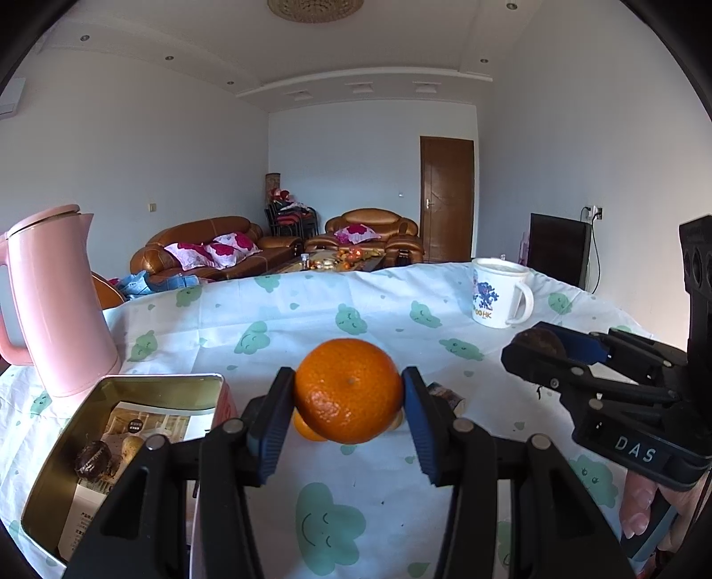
Q: Distance of pixel [306, 209] from the lens in feet?
A: about 13.3 feet
Q: Camera distance of pixel [366, 216] in feet?
A: about 12.5 feet
Q: Does pixel [194, 140] appear closer to the camera than pixel [445, 389] in this picture?
A: no
